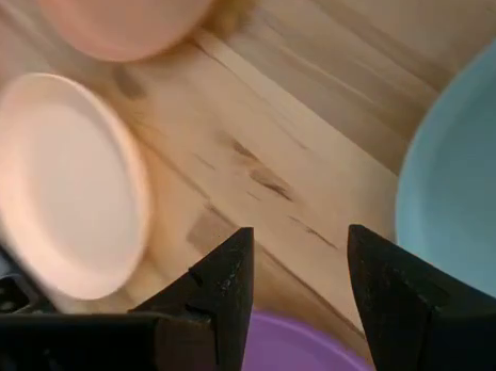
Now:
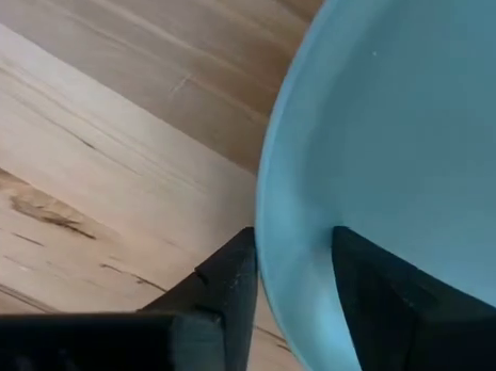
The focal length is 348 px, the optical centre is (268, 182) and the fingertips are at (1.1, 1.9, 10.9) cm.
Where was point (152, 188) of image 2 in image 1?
[333, 175]
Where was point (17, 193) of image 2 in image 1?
[255, 169]
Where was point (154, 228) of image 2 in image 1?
[328, 199]
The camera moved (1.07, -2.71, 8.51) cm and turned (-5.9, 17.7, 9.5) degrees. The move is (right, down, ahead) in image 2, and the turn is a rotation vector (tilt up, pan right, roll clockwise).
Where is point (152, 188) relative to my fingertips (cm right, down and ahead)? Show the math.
Match in image 1: (333, 175)
Lens distortion: small
Without the rotation = (333, 175) rotated by (5.9, -17.7, -9.5) degrees = (220, 137)
Shift in x = 220 - 152 = 68 px
Pixels from centre = 220 - 268 = -48 px
Depth = (focal length * move right - pixels from centre * move ahead) / shift = (348 * 1.07 - (-48) * 8.51) / 68 = (372.36 - (-408.48)) / 68 = 780.84 / 68 = 11.5 cm
Right of the camera = (x - centre x) * depth / focal length = (152 - 268) * 11.5 / 348 = -3.8 cm
Down from the camera = (y - centre y) * depth / focal length = (188 - 182) * 11.5 / 348 = 0.2 cm
Offset = (right, down, depth) - fingertips = (-3.8, 0.2, 11.5) - (1.1, 1.9, 10.9) = (-4.9, -1.7, 0.6) cm
Between the fingers? maybe
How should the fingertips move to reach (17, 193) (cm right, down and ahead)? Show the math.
Match in image 1: (255, 169)
Lens distortion: small
Without the rotation = (255, 169) rotated by (5.9, -17.7, -9.5) degrees = (137, 143)
Shift in x = 137 - 17 = 120 px
Pixels from centre = 137 - 268 = -131 px
Depth = (focal length * move right - pixels from centre * move ahead) / shift = (348 * 1.07 - (-131) * 8.51) / 120 = (372.36 - (-1114.81)) / 120 = 1487.17 / 120 = 12.4 cm
Right of the camera = (x - centre x) * depth / focal length = (17 - 268) * 12.4 / 348 = -8.9 cm
Down from the camera = (y - centre y) * depth / focal length = (193 - 182) * 12.4 / 348 = 0.4 cm
Offset = (right, down, depth) - fingertips = (-8.9, 0.4, 12.4) - (1.1, 1.9, 10.9) = (-10.0, -1.5, 1.5) cm
Between the fingers? no
